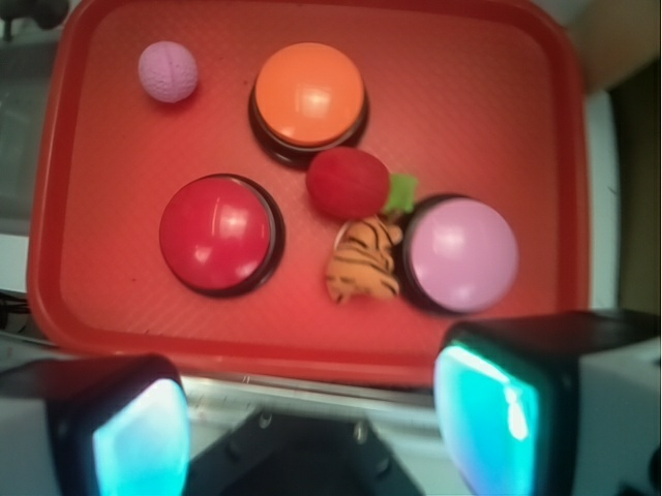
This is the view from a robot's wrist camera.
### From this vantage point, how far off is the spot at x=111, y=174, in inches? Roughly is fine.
About 10 inches

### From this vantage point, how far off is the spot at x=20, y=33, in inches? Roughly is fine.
About 11 inches

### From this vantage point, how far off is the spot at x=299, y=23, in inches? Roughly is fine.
About 10 inches

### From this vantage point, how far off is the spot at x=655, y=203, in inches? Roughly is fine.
About 9 inches

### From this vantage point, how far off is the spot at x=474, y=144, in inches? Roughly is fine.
About 10 inches

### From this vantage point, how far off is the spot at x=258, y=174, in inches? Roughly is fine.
About 10 inches

